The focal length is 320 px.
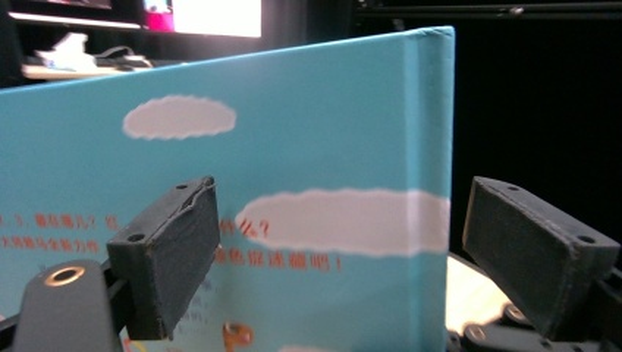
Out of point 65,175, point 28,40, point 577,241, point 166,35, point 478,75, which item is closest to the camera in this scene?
point 577,241

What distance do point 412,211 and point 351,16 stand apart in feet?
5.02

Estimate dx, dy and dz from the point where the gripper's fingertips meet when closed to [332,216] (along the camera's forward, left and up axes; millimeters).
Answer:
(0, 2, -7)

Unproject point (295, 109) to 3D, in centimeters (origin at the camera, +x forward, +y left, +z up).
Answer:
(9.2, 0.5, 2.0)

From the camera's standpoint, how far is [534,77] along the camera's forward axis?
98.5 centimetres

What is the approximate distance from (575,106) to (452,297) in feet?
2.78

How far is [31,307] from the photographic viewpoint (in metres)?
0.05

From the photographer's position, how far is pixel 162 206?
3.01 inches

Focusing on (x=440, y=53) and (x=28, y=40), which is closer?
(x=440, y=53)

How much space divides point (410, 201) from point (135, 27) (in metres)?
1.88

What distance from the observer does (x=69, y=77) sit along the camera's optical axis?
45.48 inches

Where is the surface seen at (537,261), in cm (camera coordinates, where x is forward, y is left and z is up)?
(7.0, -5.0, -1.9)

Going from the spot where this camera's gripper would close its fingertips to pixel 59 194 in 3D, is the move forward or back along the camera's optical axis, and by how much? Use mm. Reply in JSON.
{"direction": "forward", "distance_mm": 23}

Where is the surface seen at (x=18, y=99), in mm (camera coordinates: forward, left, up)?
(124, 115, 31)

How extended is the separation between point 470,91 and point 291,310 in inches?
48.99

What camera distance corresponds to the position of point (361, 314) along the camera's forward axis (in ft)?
0.34

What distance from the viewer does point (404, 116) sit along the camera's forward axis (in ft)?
0.28

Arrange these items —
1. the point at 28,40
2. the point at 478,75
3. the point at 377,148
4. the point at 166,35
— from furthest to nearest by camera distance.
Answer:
the point at 166,35, the point at 28,40, the point at 478,75, the point at 377,148

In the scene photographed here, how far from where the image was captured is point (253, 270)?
113 mm

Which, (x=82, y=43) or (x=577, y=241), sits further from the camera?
(x=82, y=43)

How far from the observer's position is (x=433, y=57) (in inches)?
3.19

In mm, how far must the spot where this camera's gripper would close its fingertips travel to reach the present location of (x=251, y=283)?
45

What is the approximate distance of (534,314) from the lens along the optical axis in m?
0.07

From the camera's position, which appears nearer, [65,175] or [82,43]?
[65,175]

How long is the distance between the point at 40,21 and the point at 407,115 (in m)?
1.82

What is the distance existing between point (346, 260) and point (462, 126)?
4.110 feet

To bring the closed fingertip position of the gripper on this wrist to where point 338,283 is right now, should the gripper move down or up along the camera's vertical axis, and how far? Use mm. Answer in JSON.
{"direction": "down", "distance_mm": 33}
